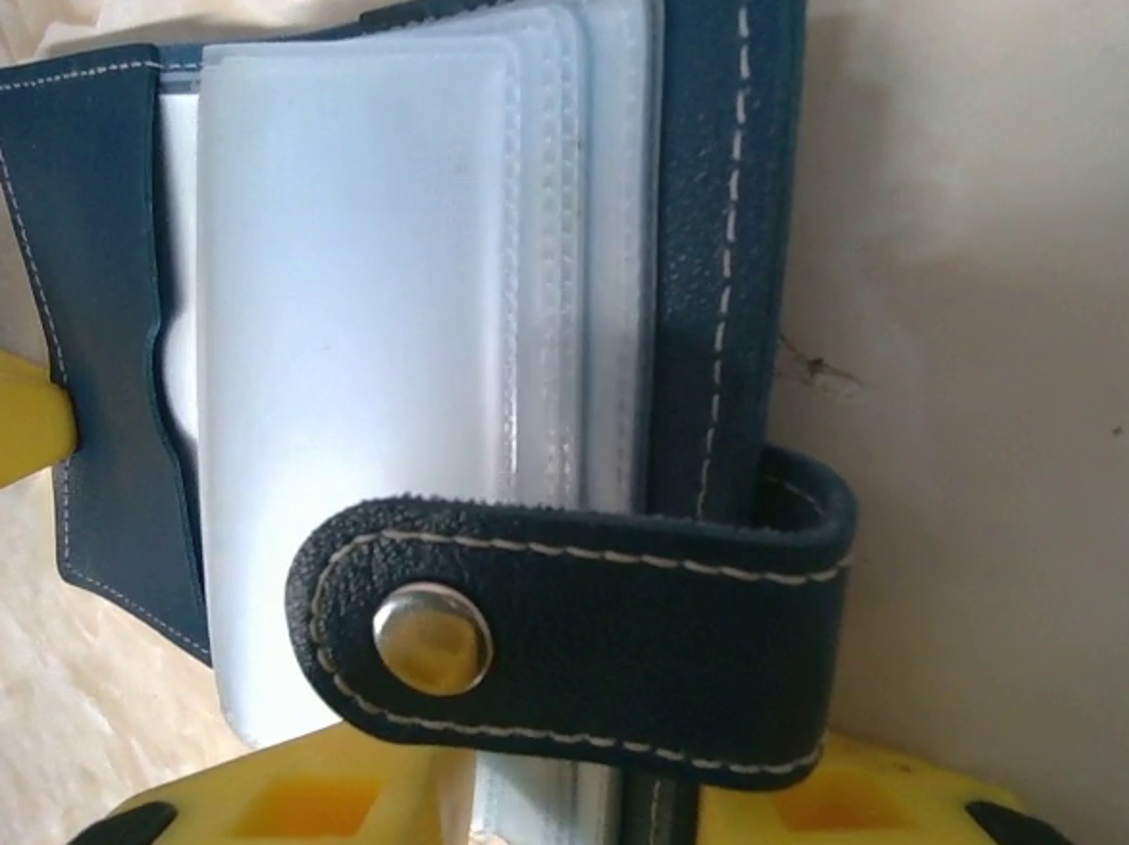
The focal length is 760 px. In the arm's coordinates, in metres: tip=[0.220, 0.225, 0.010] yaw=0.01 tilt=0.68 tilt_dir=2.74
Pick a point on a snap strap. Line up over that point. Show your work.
Snap strap: pixel (586, 632)
Where the gripper would land: (571, 723)
Gap right in the image ≈ 0.019 m
Gap up in the image ≈ 0.028 m
Image right, in the arm's axes = (cos(yaw), sin(yaw)) = (cos(0.01), sin(0.01)) = (1.000, 0.010)
Image up, in the arm's axes = (-sin(yaw), cos(yaw)) = (-0.010, 1.000)
Move = gap right * image right + gap up * image up = 0.019 * (1.000, 0.010) + 0.028 * (-0.010, 1.000) = (0.019, 0.028) m
Goal = tip + move = (0.220, 0.225) + (0.019, 0.028) = (0.239, 0.253) m
Distance to move = sqrt(0.019^2 + 0.028^2) = 0.034 m
Lined up before moving (within 0.02 m)? 0.034 >= 0.02, so no
